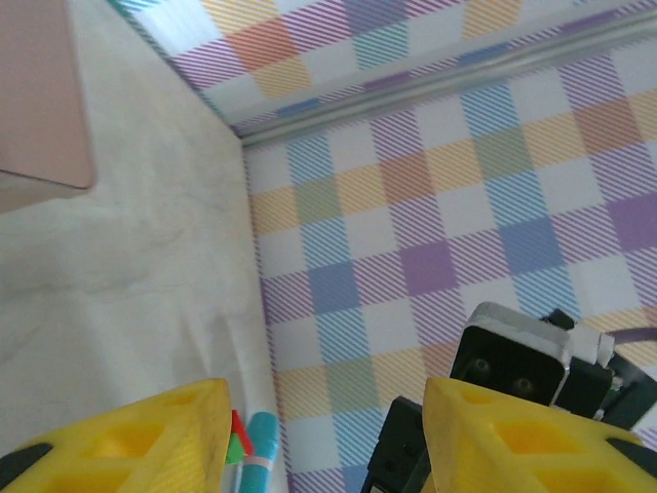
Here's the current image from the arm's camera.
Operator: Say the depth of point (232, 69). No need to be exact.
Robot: 647 mm
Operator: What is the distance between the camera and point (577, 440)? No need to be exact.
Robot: 63 mm
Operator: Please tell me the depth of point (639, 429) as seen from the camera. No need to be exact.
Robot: 607 mm
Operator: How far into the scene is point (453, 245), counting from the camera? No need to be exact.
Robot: 717 mm
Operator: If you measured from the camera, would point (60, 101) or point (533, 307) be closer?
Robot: point (60, 101)
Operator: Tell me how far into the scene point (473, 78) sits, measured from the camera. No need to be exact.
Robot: 741 mm
